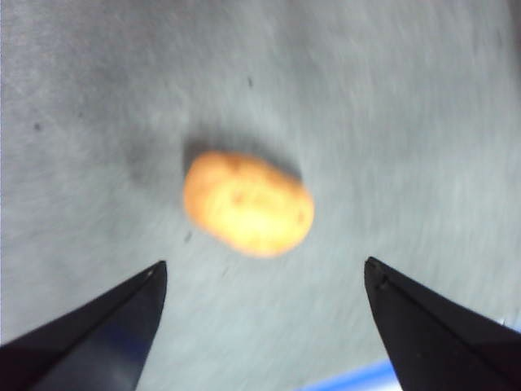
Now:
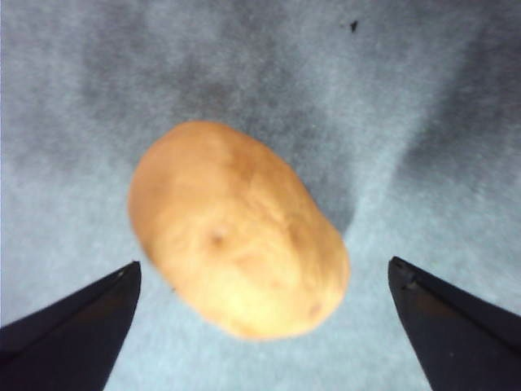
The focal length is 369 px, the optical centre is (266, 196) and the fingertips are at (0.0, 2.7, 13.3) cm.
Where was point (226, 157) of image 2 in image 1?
[225, 161]
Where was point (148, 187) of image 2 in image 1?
[193, 193]
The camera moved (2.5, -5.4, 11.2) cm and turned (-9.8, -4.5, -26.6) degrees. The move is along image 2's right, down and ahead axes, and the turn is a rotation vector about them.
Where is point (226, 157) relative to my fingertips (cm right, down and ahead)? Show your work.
Match in image 1: (225, 161)
Lens distortion: small
Corrected for the turn = (225, 161) rotated by (9.8, 4.5, 26.6) degrees = (288, 90)
Disparity in y = 90 - 157 = -67 px
Pixels from centre = 90 - 196 = -106 px
Depth = (focal length * move down - pixels from centre * move ahead) / disparity = (369 * (-5.4) - (-106) * 11.2) / (-67) = (-1992.6 - (-1187.2)) / (-67) = -805.4 / (-67) = 12.0 cm
Right of the camera = (x - centre x) * depth / focal length = (226 - 266) * 12.0 / 369 = -1.3 cm
Down from the camera = (y - centre y) * depth / focal length = (157 - 196) * 12.0 / 369 = -1.3 cm
From the fingertips = (right, down, depth) - fingertips = (-1.3, -1.3, 12.0) - (0.0, 2.7, 13.3) = (-1.3, -4.0, -1.3) cm
If I closed now, would that point be between the fingertips? no
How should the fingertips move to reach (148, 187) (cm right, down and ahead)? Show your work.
Match in image 1: (193, 193)
Lens distortion: small
Corrected for the turn = (193, 193) rotated by (9.8, 4.5, 26.6) degrees = (244, 105)
Disparity in x = 244 - 148 = 96 px
Pixels from centre = 244 - 266 = -22 px
Depth = (focal length * move right - pixels from centre * move ahead) / disparity = (369 * 2.5 - (-22) * 11.2) / 96 = (922.5 - (-246.4)) / 96 = 1168.9 / 96 = 12.2 cm
Right of the camera = (x - centre x) * depth / focal length = (148 - 266) * 12.2 / 369 = -3.9 cm
Down from the camera = (y - centre y) * depth / focal length = (187 - 196) * 12.2 / 369 = -0.3 cm
From the fingertips = (right, down, depth) - fingertips = (-3.9, -0.3, 12.2) - (0.0, 2.7, 13.3) = (-3.9, -3.0, -1.1) cm
If I closed now, would that point be between the fingertips? no
